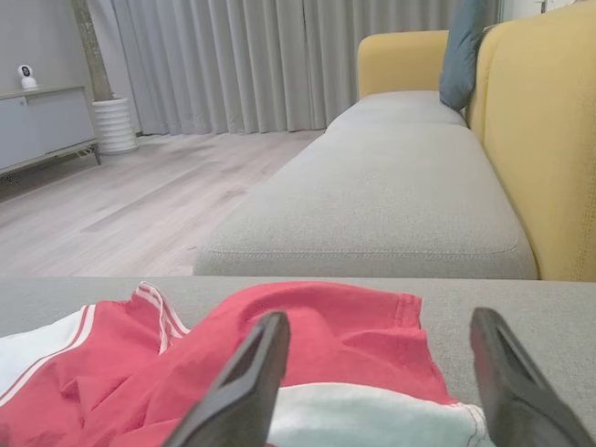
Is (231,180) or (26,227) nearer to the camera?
(26,227)

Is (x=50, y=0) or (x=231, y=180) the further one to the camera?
(x=50, y=0)

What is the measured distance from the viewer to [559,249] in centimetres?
59.5

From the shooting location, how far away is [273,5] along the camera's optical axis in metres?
3.717

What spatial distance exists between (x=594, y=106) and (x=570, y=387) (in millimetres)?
383

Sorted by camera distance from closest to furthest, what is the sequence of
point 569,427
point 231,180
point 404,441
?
point 569,427
point 404,441
point 231,180

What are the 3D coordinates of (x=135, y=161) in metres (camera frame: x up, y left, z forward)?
(0.389, 1.052, 3.256)

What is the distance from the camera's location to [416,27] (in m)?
3.493

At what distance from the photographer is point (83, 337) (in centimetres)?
43.5

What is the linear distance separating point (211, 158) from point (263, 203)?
7.862ft

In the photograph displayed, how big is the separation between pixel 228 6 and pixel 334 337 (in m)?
3.978

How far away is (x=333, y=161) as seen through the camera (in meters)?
1.098

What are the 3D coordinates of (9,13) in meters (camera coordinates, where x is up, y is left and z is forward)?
(1.241, 1.703, 3.122)

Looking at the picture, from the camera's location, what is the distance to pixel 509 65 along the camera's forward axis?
1.119 meters

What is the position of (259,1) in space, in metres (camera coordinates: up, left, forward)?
(1.661, 0.266, 3.727)

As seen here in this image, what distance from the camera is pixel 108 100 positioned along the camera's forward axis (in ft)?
11.430

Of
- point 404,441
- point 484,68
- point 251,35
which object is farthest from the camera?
point 251,35

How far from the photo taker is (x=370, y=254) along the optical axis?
26.61 inches

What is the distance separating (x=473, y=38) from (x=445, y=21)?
1.925 metres

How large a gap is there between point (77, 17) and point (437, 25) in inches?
97.93

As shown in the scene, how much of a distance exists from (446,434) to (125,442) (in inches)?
6.03

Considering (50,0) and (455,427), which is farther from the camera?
(50,0)

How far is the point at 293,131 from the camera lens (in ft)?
13.050
